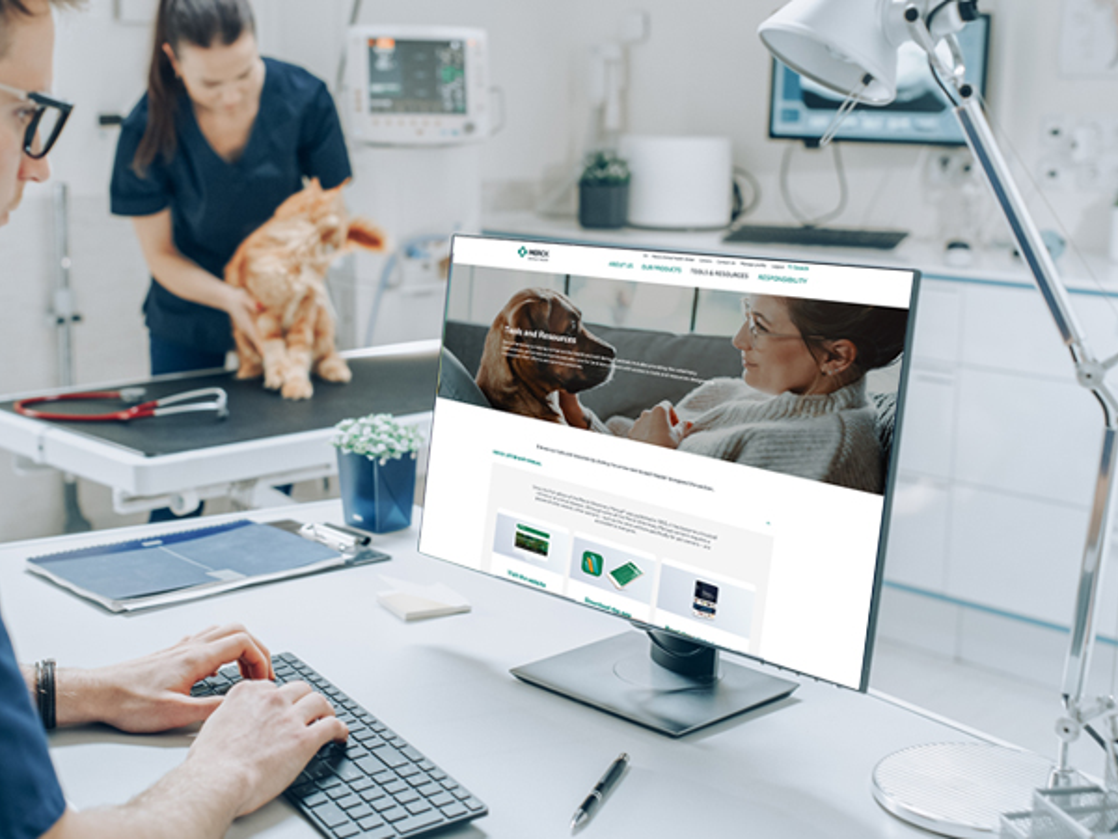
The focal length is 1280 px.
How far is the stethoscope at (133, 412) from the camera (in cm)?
238.1
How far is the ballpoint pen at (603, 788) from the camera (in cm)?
103.8
